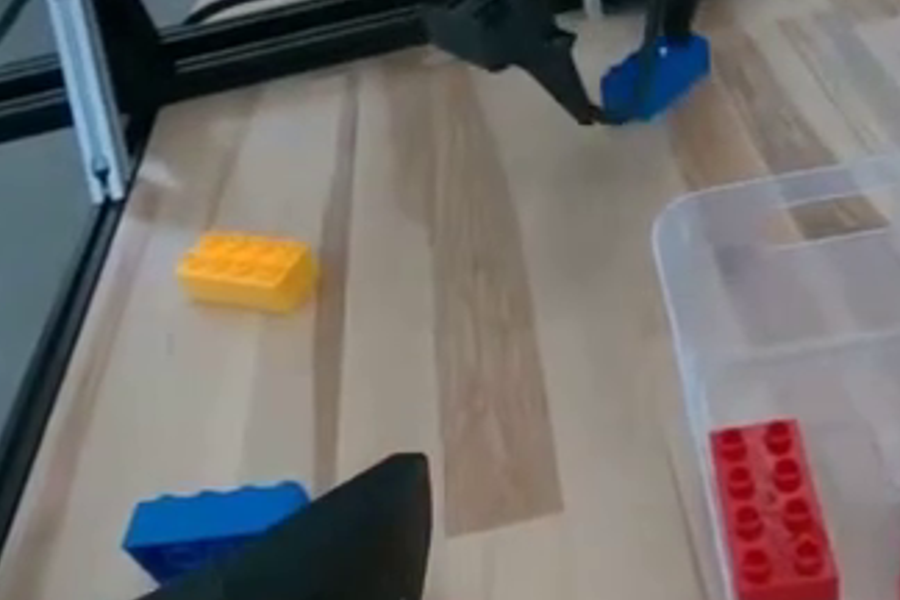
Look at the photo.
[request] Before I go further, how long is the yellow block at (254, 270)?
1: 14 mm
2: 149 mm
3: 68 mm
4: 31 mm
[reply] 3
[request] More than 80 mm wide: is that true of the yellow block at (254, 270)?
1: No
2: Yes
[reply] 1
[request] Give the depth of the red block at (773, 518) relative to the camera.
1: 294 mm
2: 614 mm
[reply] 1
